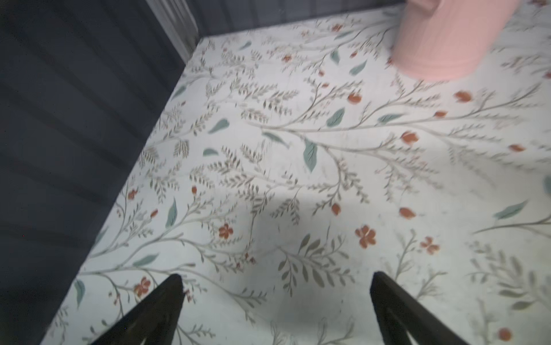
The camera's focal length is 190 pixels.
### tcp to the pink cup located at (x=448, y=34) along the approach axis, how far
0.151m

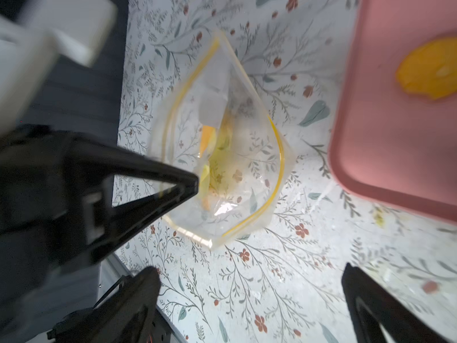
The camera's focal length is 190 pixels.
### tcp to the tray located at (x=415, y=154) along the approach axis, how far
0.074m

